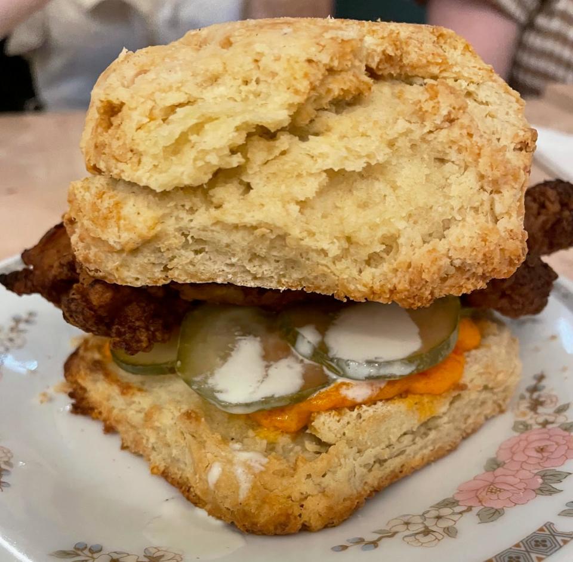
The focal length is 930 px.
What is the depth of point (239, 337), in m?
0.212
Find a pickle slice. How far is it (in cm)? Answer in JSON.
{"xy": [416, 361], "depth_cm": 20.4}
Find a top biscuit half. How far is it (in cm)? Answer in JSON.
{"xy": [306, 162], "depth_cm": 17.6}
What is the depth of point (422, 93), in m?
0.187
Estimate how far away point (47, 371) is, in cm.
24.0
